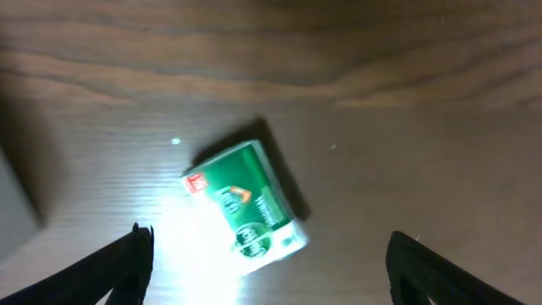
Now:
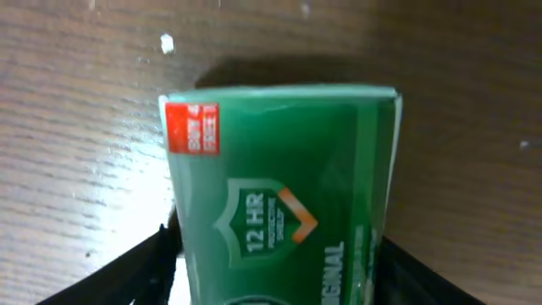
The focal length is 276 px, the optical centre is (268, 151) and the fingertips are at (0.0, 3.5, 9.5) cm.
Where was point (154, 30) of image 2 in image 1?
[169, 137]
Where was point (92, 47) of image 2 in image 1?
[145, 150]
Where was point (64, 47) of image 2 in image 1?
[134, 152]
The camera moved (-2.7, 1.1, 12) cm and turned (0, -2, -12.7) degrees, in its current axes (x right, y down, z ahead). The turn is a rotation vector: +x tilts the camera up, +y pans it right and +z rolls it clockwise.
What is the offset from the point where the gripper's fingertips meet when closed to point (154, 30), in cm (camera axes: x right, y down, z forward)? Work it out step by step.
In image 1: (169, 137)
Lens distortion: small
With the camera's turn undone = (169, 137) rotated by (0, 2, 12.7) degrees = (185, 117)
Parallax in y = 117 − 30 = 87 px
Pixels from centre = 117 − 151 = -34 px
Depth = (focal length × move down − pixels from centre × move ahead) ÷ parallax = (276 × 1.1 − (-34) × 12) ÷ 87 = (303.6 − (-408)) ÷ 87 = 711.6 ÷ 87 = 8.2 cm
Right of the camera = (x − centre x) × depth ÷ focal length = (154 − 268) × 8.2 ÷ 276 = -3.4 cm
Down from the camera = (y − centre y) × depth ÷ focal length = (30 − 151) × 8.2 ÷ 276 = -3.6 cm
Offset = (right, down, depth) − fingertips = (-3.4, -3.6, 8.2) − (0.0, 3.5, 9.5) = (-3.4, -7.1, -1.3) cm
Between the fingers? no
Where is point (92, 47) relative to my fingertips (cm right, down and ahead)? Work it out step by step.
In image 1: (145, 150)
Lens distortion: small
With the camera's turn undone = (145, 150) rotated by (0, 2, 12.7) degrees = (159, 124)
Parallax in y = 124 − 47 = 77 px
Pixels from centre = 124 − 151 = -27 px
Depth = (focal length × move down − pixels from centre × move ahead) ÷ parallax = (276 × 1.1 − (-27) × 12) ÷ 77 = (303.6 − (-324)) ÷ 77 = 627.6 ÷ 77 = 8.2 cm
Right of the camera = (x − centre x) × depth ÷ focal length = (92 − 268) × 8.2 ÷ 276 = -5.2 cm
Down from the camera = (y − centre y) × depth ÷ focal length = (47 − 151) × 8.2 ÷ 276 = -3.1 cm
Offset = (right, down, depth) − fingertips = (-5.2, -3.1, 8.2) − (0.0, 3.5, 9.5) = (-5.2, -6.6, -1.3) cm
Between the fingers? no
